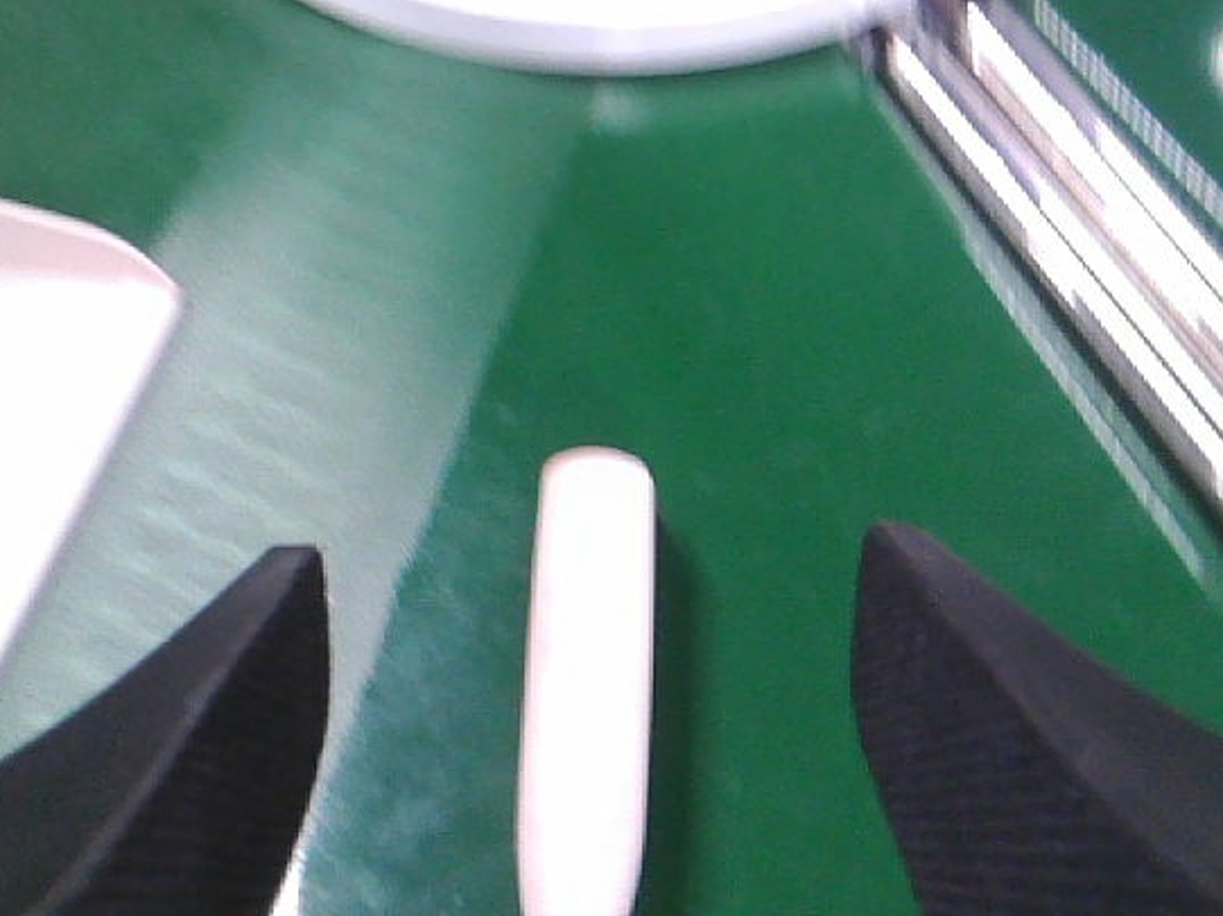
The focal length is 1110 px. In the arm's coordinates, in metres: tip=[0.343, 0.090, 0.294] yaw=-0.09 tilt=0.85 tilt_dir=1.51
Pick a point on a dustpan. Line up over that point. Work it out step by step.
Dustpan: pixel (16, 326)
Where the gripper would land: (580, 810)
Offset right in the picture ~ -0.238 m
Offset up in the picture ~ 0.190 m
Picture right, in the arm's axes = (cos(yaw), sin(yaw)) = (cos(-0.09), sin(-0.09)) = (0.996, -0.090)
Picture up, in the arm's axes = (-sin(yaw), cos(yaw)) = (0.090, 0.996)
Move = offset right * picture right + offset up * picture up = -0.238 * (0.996, -0.090) + 0.190 * (0.090, 0.996) = (-0.220, 0.211) m
New position = tip + move = (0.343, 0.090) + (-0.220, 0.211) = (0.123, 0.301) m
Length of the move = sqrt((-0.220)**2 + 0.211**2) = 0.305 m
Lined up before the move (within 0.02 m)? 0.305 >= 0.02, so no
